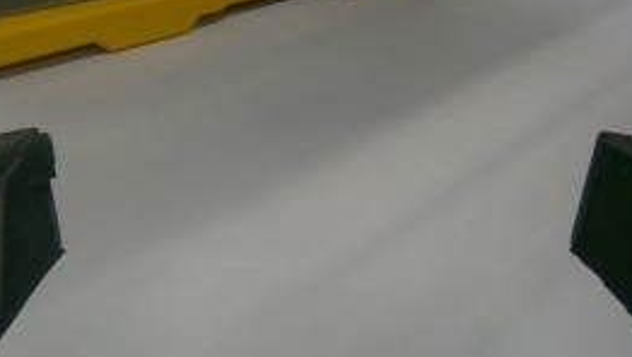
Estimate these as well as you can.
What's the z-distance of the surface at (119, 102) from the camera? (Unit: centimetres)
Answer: 24.0 cm.
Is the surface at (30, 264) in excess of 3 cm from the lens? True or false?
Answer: True.
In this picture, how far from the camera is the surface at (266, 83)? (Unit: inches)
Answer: 10.7 in.
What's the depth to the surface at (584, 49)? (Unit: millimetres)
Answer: 363 mm.
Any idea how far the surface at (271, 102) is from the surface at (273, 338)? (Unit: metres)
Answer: 0.134 m.
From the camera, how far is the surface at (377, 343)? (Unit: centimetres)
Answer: 16.0 cm.
